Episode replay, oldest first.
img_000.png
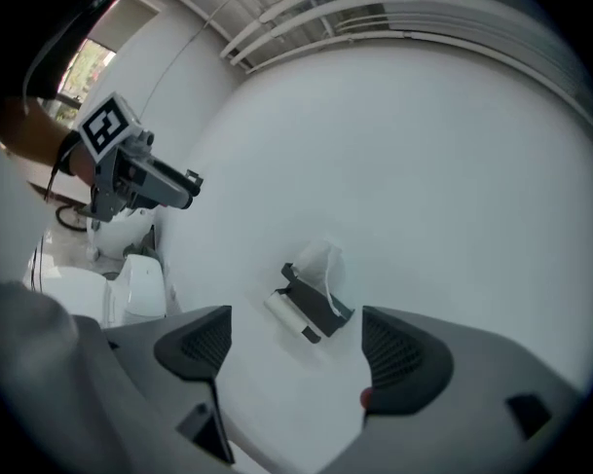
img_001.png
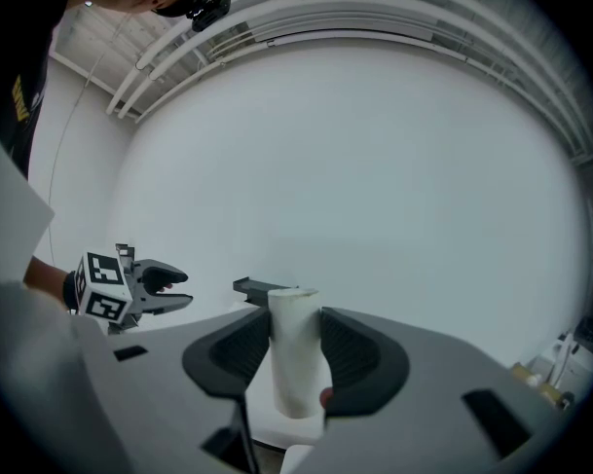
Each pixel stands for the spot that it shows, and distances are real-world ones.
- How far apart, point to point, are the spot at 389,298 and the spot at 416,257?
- 0.137 m
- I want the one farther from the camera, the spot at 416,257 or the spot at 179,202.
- The spot at 179,202
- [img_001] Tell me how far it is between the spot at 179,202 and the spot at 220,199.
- 0.265 m
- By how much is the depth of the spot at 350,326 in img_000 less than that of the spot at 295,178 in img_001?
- 0.154 m
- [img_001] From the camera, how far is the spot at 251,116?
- 0.510 m
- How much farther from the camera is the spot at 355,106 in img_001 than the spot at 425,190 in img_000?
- 0.150 m
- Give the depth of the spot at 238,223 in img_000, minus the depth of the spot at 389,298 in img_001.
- 0.197 m
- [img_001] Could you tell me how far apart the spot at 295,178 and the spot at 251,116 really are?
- 0.397 m
